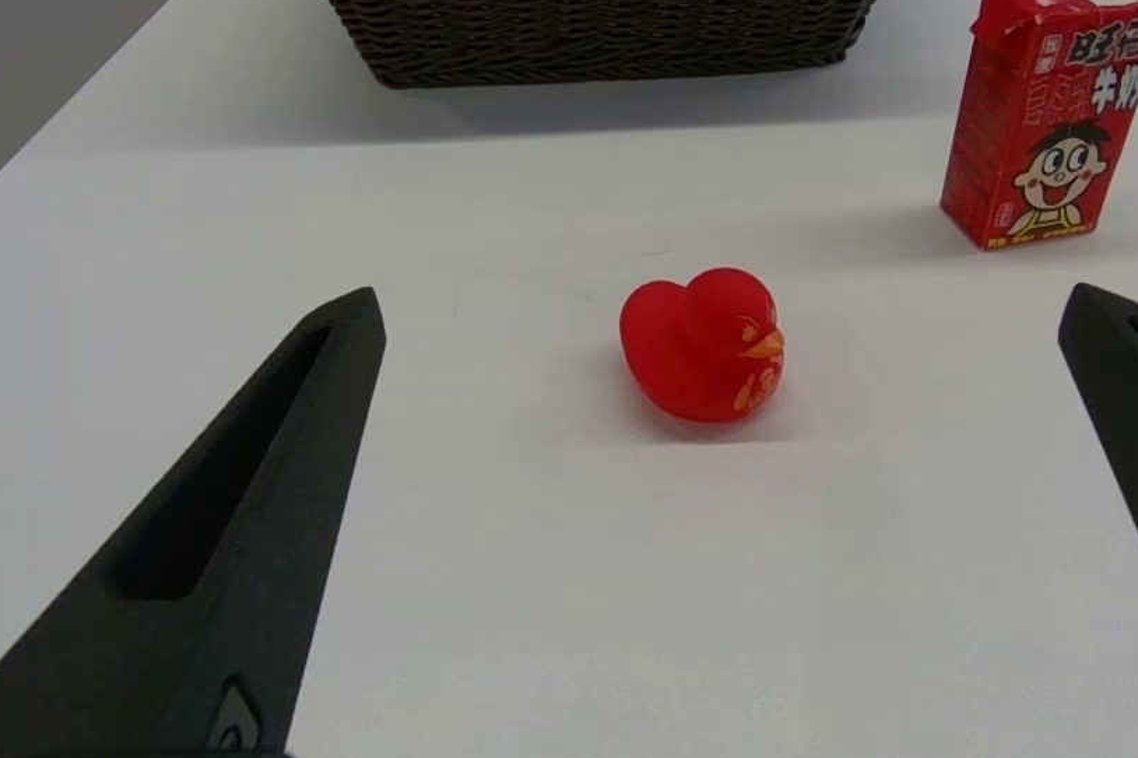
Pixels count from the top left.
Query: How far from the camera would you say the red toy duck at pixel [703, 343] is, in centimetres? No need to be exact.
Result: Roughly 24 centimeters.
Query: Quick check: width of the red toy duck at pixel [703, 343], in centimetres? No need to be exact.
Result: Roughly 4 centimeters.
